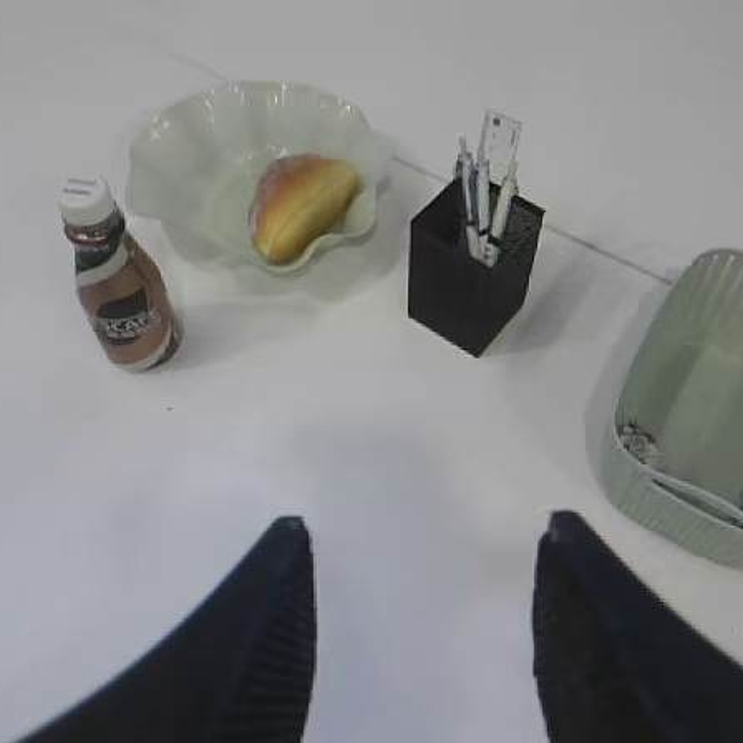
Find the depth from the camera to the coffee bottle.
55.4 cm.
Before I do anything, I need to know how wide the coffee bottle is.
5.2 cm.
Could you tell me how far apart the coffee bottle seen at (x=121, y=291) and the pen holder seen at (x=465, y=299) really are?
24.0 cm.
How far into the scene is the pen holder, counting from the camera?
60.5 cm.
